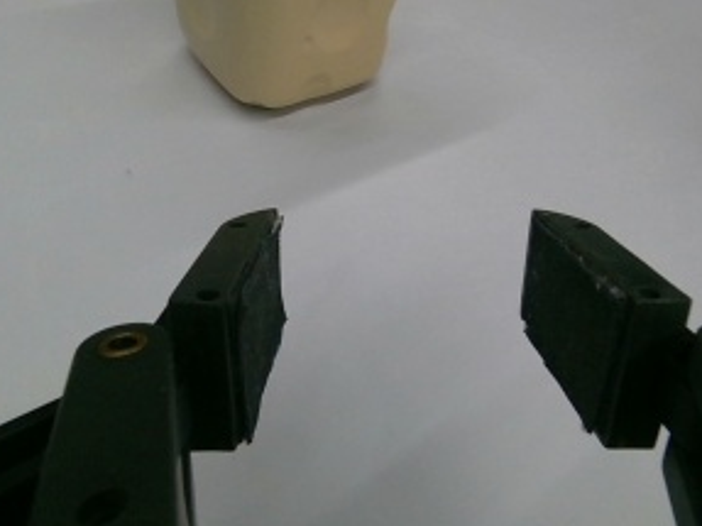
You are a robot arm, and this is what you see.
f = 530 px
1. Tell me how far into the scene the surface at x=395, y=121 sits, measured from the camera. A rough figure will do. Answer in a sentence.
In this image, the depth of the surface at x=395, y=121 is roughly 25 centimeters.
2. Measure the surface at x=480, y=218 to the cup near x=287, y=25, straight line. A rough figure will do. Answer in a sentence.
The vector from the surface at x=480, y=218 to the cup near x=287, y=25 has a length of 11 centimeters.
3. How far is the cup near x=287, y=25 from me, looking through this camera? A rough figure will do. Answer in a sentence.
In this image, the depth of the cup near x=287, y=25 is roughly 20 centimeters.
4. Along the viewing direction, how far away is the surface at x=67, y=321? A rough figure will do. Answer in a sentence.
The z-distance from the camera to the surface at x=67, y=321 is 17 centimeters.
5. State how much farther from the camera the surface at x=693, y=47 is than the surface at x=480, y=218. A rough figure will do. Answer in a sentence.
Subtracting the depth of the surface at x=480, y=218 from that of the surface at x=693, y=47 gives 12 centimeters.
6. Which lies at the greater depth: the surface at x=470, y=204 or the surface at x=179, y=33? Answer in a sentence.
Checking the surface at x=470, y=204 against the surface at x=179, y=33, the farther from the camera turns out to be the surface at x=179, y=33.
